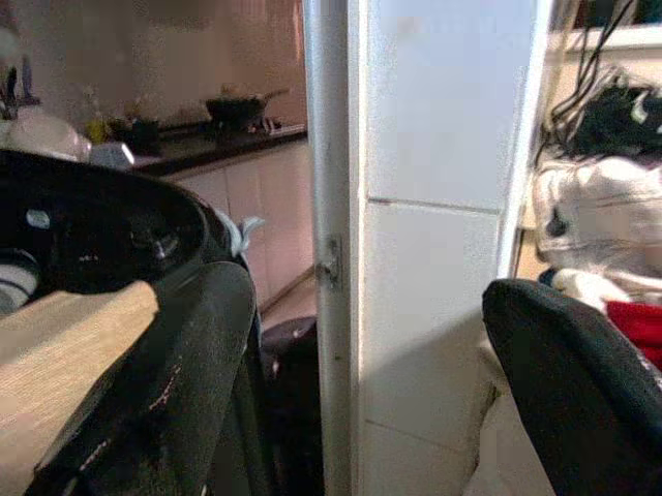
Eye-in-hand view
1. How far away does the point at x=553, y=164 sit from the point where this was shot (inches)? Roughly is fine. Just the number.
14
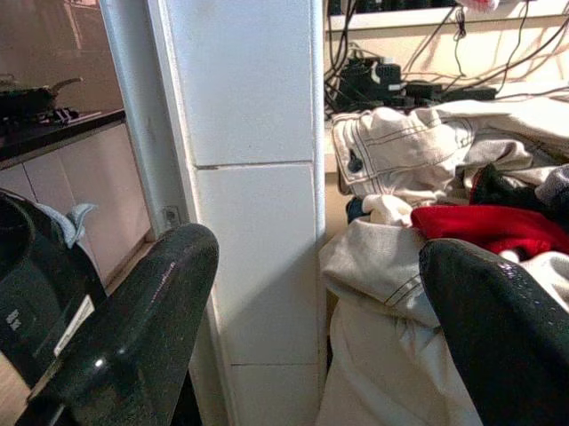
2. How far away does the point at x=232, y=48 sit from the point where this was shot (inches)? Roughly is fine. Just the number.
12
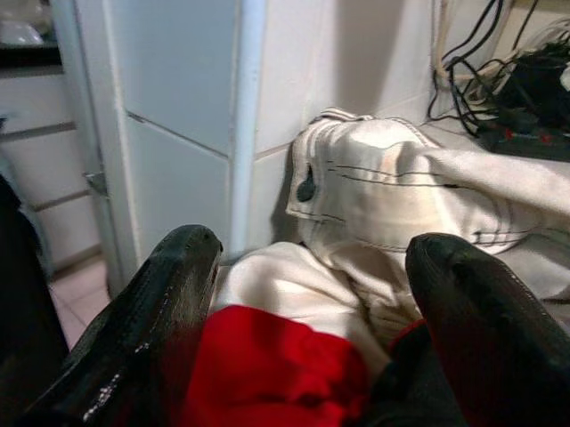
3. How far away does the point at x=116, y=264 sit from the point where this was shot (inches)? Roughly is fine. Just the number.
16
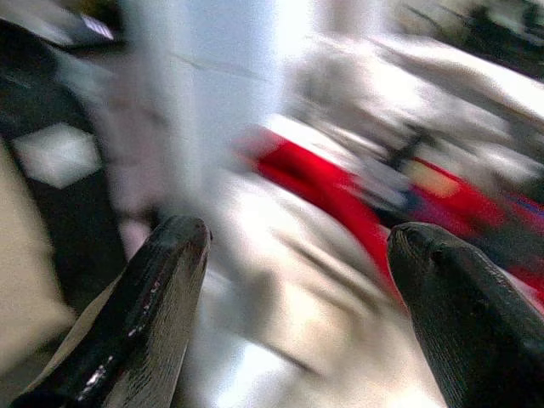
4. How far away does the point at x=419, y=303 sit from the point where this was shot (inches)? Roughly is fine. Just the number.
3
